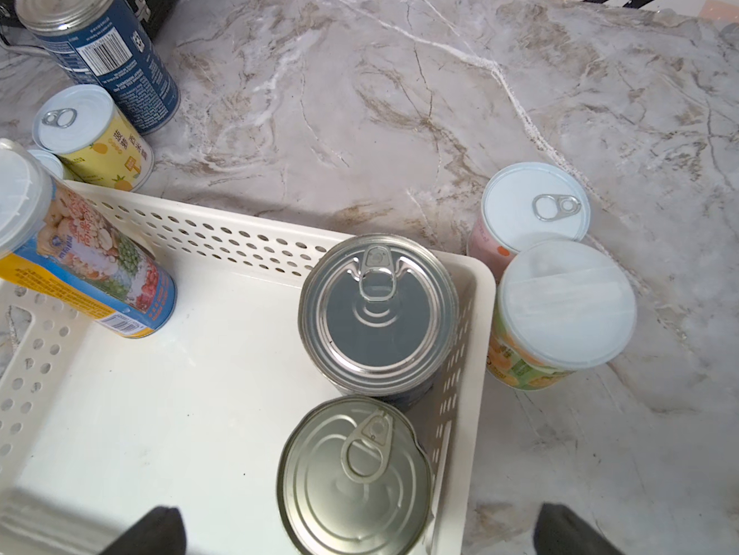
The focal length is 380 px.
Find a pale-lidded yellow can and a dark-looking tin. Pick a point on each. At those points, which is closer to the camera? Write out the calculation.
Pale-lidded yellow can: at (81, 127), depth: about 33.3 cm
Dark-looking tin: at (353, 474), depth: about 17.7 cm
Compare the depths: 17.7 < 33.3
Answer: dark-looking tin
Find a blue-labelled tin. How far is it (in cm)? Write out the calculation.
Pixel: (77, 15)
Opposite edges: (69, 75), (135, 16)
Apparent size = sqrt((135 - 69)^2 + (75 - 16)^2) = 89 px
Physical size: about 7.8 cm
Depth = focal length * physical size / apparent size = 380 * 7.8 / 89 = 33.3 cm
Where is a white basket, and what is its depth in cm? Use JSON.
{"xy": [115, 427], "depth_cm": 30.2}
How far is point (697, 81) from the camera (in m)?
0.37
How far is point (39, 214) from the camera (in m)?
0.21
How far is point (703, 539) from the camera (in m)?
0.25
